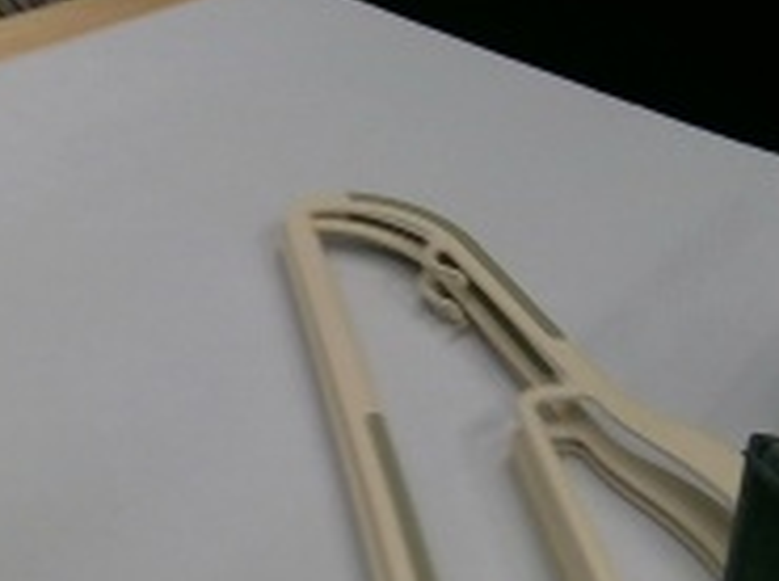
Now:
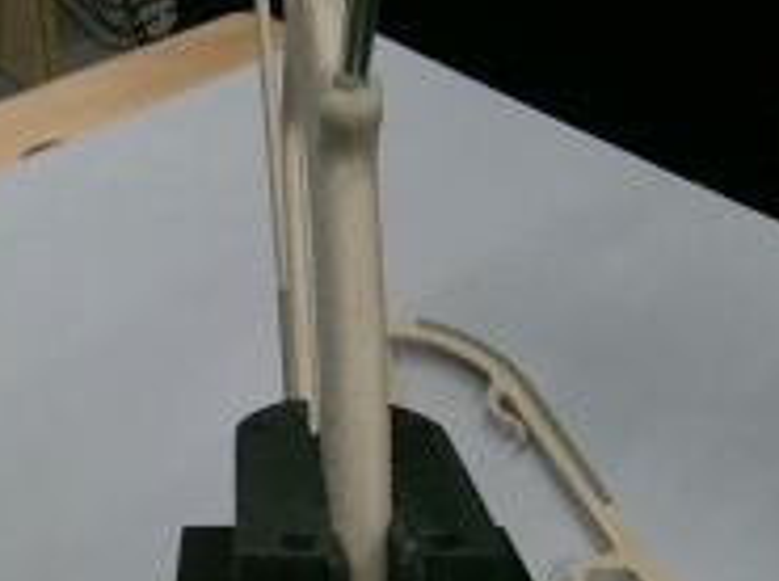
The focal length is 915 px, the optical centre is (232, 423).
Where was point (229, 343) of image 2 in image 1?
[149, 239]
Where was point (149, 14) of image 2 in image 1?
hidden
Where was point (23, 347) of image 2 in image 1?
out of view
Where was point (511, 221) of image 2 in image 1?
[448, 134]
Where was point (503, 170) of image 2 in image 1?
[439, 92]
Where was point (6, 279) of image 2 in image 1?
out of view
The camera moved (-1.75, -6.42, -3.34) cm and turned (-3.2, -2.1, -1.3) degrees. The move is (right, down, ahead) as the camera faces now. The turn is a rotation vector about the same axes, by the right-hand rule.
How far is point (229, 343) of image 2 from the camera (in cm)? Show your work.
Same point in image 1: (149, 239)
Lens distortion: small
With the camera's turn undone = (149, 239) rotated by (3.2, 2.1, 1.3) degrees = (187, 184)
Shift in y = 184 - 343 = -159 px
Pixels from centre = 184 - 423 = -239 px
Depth = (focal length * move down - pixels from centre * move ahead) / shift = (915 * (-6.42) - (-239) * (-3.34)) / (-159) = (-5874.3 - 798.26) / (-159) = -6672.56 / (-159) = 42.0 cm
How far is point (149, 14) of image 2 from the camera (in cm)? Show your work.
Same point in image 1: hidden, so can't triangulate
Estimated depth ~ 186.0 cm
